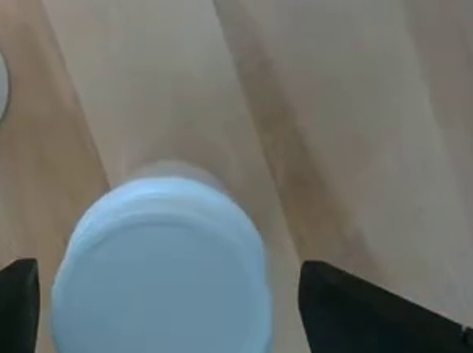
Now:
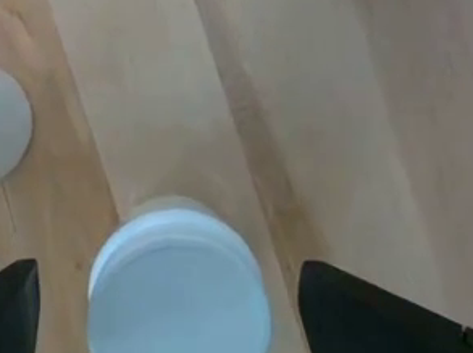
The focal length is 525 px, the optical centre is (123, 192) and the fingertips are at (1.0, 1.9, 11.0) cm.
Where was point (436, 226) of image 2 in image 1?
[472, 188]
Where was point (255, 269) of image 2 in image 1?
[257, 246]
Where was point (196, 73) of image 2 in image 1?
[192, 18]
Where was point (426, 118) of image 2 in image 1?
[462, 62]
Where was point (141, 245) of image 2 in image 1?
[117, 220]
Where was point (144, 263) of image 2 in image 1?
[122, 240]
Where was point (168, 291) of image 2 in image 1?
[147, 276]
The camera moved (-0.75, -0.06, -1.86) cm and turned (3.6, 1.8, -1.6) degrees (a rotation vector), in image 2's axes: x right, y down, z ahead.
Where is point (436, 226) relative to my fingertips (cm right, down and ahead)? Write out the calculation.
Same point in image 1: (472, 188)
Lens distortion: small
Without the rotation = (472, 188) rotated by (-3.6, -1.8, 1.6) degrees = (449, 230)
Parallax in x = 449 − 436 = 13 px
Pixels from centre = 449 − 123 = 326 px
Depth = (focal length × move right − pixels from centre × move ahead) ÷ parallax = (525 × (-0.75) − 326 × (-1.86)) ÷ 13 = (-393.75 − (-606.36)) ÷ 13 = 212.61 ÷ 13 = 16.4 cm
Right of the camera = (x − centre x) × depth ÷ focal length = (436 − 123) × 16.4 ÷ 525 = 9.8 cm
Down from the camera = (y − centre y) × depth ÷ focal length = (226 − 192) × 16.4 ÷ 525 = 1.1 cm
From the fingertips = (right, down, depth) − fingertips = (9.8, 1.1, 16.4) − (1.0, 1.9, 11.0) = (8.8, -0.8, 5.4) cm
Between the fingers? no
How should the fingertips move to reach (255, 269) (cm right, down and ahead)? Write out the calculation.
Same point in image 1: (257, 246)
Lens distortion: small, but the parallax is too slight for a reliable depth
Depth by eye ≈ 10.2 cm
Right of the camera = (x − centre x) × depth ÷ focal length = (255 − 123) × 10.2 ÷ 525 = 2.6 cm
Down from the camera = (y − centre y) × depth ÷ focal length = (269 − 192) × 10.2 ÷ 525 = 1.5 cm
From the fingertips = (right, down, depth) − fingertips = (2.6, 1.5, 10.2) − (1.0, 1.9, 11.0) = (1.6, -0.4, -0.8) cm
Between the fingers? yes
